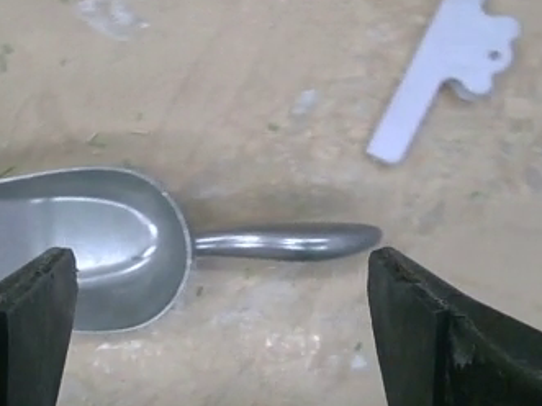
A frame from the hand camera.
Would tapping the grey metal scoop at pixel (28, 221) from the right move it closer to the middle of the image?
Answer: no
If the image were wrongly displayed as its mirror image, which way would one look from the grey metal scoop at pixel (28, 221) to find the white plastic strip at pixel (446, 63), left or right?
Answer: left
